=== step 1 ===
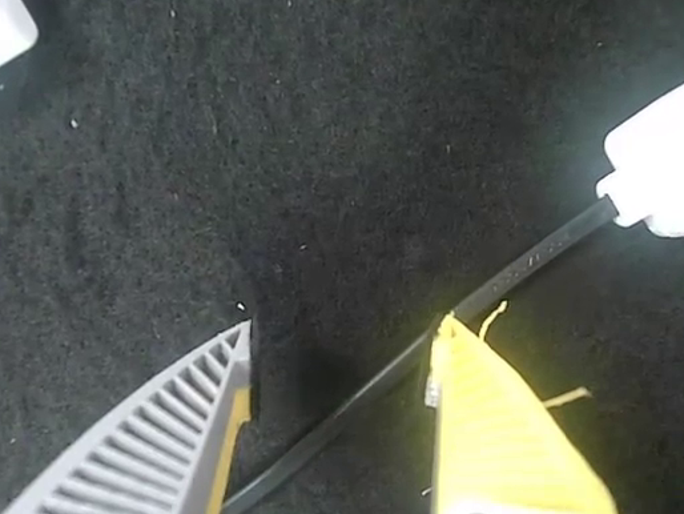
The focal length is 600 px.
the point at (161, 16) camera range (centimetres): 14.0
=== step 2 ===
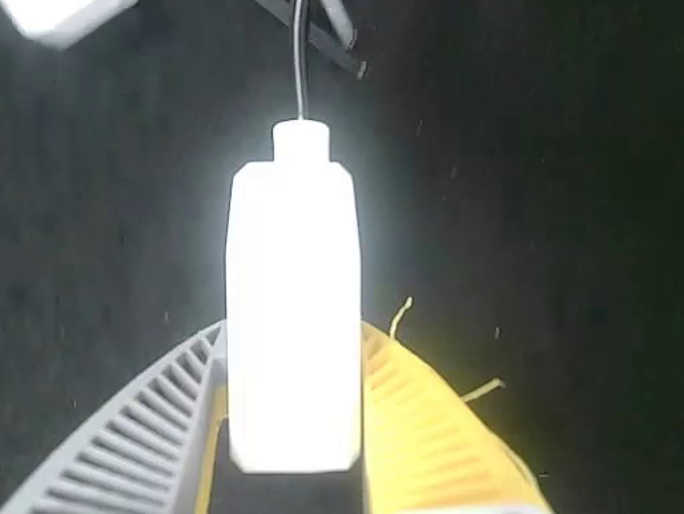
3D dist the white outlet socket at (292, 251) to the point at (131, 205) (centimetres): 8.7
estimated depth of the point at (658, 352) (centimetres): 20.2
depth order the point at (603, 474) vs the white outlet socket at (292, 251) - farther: point at (603, 474)
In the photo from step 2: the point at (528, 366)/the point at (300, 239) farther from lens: point at (528, 366)
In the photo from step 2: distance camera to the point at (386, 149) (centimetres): 17.6
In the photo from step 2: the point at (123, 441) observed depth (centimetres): 9.0
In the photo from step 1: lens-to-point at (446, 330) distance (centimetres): 12.1
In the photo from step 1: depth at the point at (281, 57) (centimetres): 14.1
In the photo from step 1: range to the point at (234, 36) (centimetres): 14.1
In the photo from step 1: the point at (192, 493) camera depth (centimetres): 8.2
